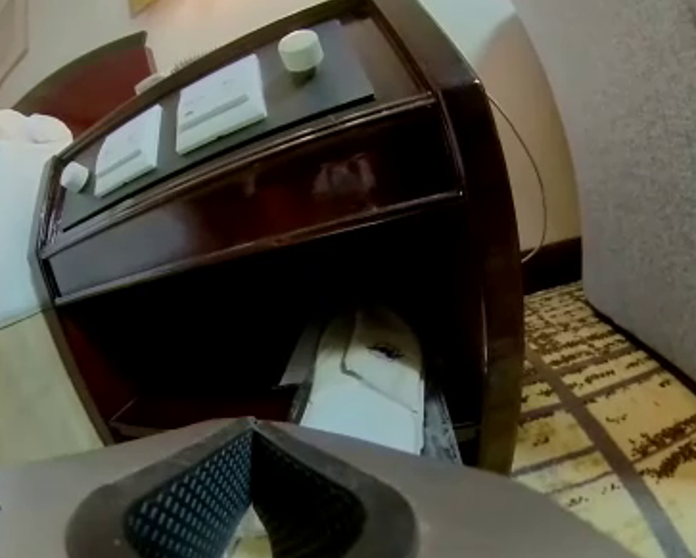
Depth estimate for the surface at (231, 121), please. Tell me briefly. The camera sees the surface at (231, 121) at a depth of 20.4 cm.
How far off is the surface at (43, 432) from whoever took this picture? Tell me briefly. From the viewpoint of this photo, the surface at (43, 432) is 21.5 cm away.
Less than 30 cm from the camera: is that where the surface at (518, 234) is? yes
